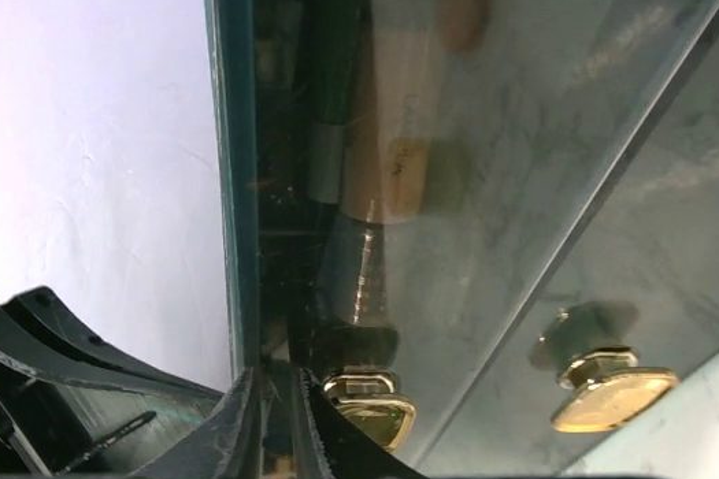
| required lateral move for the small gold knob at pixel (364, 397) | Right |
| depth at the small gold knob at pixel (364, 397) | 141 mm |
